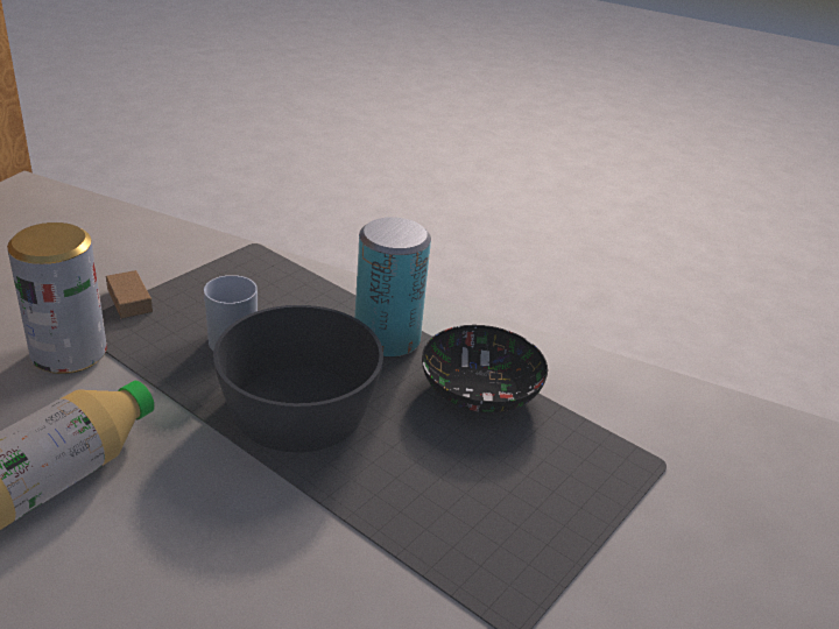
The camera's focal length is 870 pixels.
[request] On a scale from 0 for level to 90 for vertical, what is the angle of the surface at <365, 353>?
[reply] About 78°
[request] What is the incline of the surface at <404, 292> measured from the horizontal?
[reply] About 90°
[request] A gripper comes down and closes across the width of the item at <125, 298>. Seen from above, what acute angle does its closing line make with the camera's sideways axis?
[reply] About 32°
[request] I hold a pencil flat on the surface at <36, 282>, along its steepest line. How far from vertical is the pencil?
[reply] About 0°
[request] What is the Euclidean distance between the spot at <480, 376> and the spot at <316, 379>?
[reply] About 6 inches
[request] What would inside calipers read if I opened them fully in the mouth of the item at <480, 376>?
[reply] About 4 inches
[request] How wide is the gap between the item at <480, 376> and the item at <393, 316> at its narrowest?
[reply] About 1 inch
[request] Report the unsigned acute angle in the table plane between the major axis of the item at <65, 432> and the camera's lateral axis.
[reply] About 54°
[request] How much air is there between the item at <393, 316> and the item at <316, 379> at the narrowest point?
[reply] About 1 inch
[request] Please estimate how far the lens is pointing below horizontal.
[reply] About 34°
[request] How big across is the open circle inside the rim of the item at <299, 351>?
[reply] About 5 inches
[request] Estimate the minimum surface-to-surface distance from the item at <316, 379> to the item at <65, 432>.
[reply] About 2 inches
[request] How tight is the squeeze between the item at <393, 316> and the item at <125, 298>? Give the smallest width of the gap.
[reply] About 8 inches
